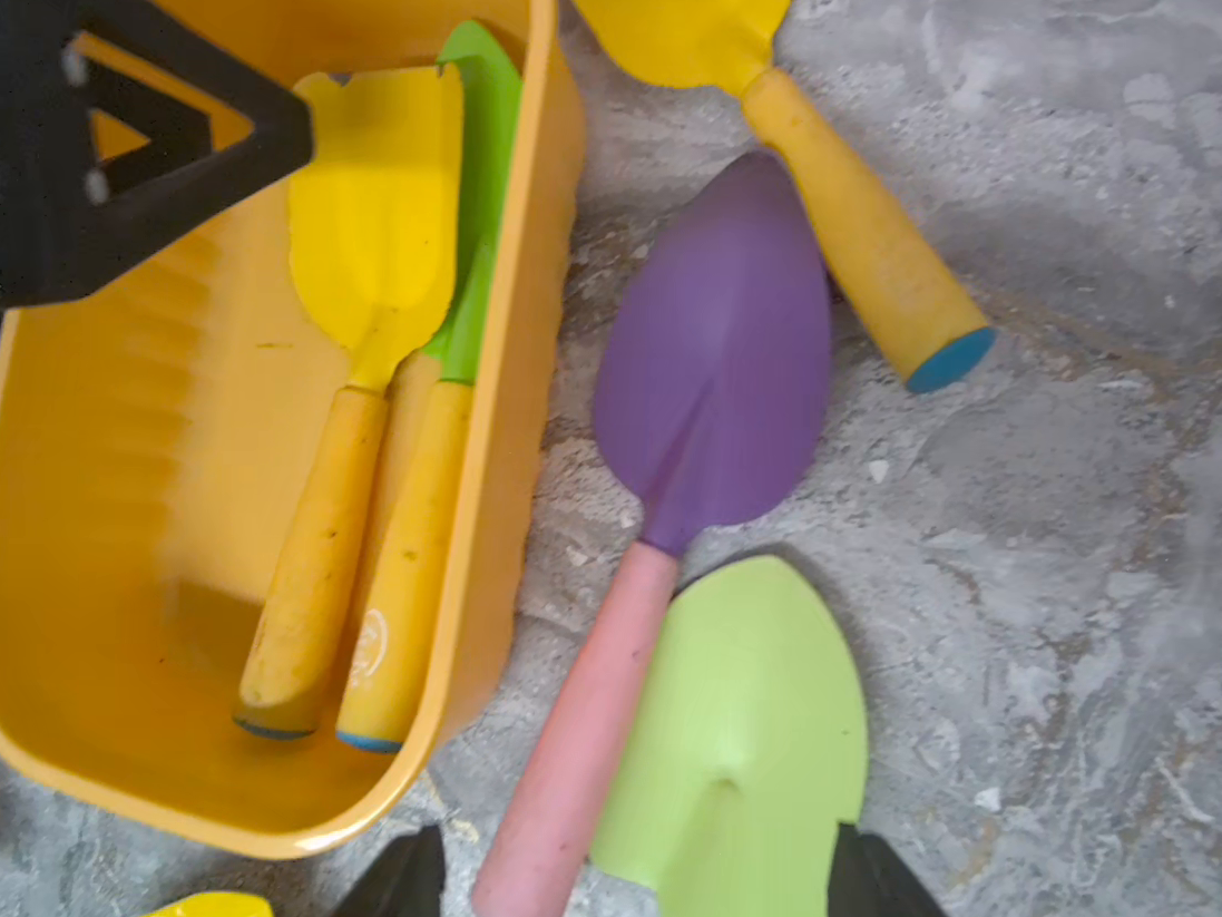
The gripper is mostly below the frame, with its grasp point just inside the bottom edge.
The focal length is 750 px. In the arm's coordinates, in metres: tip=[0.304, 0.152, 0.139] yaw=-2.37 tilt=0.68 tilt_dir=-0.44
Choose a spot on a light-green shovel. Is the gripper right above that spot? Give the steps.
Light-green shovel: pixel (734, 750)
Spot straight below the gripper: (765, 713)
Gap right in the picture ≈ -0.010 m
Gap up in the picture ≈ -0.011 m
Picture right, in the arm's axes = (cos(yaw), sin(yaw)) = (cos(-2.37), sin(-2.37)) = (-0.717, -0.697)
Picture up, in the arm's axes = (-sin(yaw), cos(yaw)) = (0.697, -0.717)
Move = gap right × picture right + gap up × picture up = -0.010 × (-0.717, -0.697) + (-0.011) × (0.697, -0.717) = (0.000, 0.015) m
Goal = tip + move = (0.304, 0.152) + (0.000, 0.015) = (0.304, 0.167) m
Length of the move = √(0.000² + 0.015²) = 0.015 m
Lined up (within 0.02 m)? 0.015 < 0.02, so yes
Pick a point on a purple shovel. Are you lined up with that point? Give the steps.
Purple shovel: pixel (716, 342)
Spot straight below the gripper: (765, 713)
Gap right in the picture ≈ -0.012 m
Gap up in the picture ≈ 0.101 m
Picture right, in the arm's axes = (cos(yaw), sin(yaw)) = (cos(-2.37), sin(-2.37)) = (-0.717, -0.697)
Picture up, in the arm's axes = (-sin(yaw), cos(yaw)) = (0.697, -0.717)
Move = gap right × picture right + gap up × picture up = -0.012 × (-0.717, -0.697) + 0.101 × (0.697, -0.717) = (0.079, -0.064) m
Goal = tip + move = (0.304, 0.152) + (0.079, -0.064) = (0.383, 0.088) m
Length of the move = √(0.079² + (-0.064)²) = 0.102 m
Lined up (within 0.02 m)? 0.102 ≥ 0.02, so no
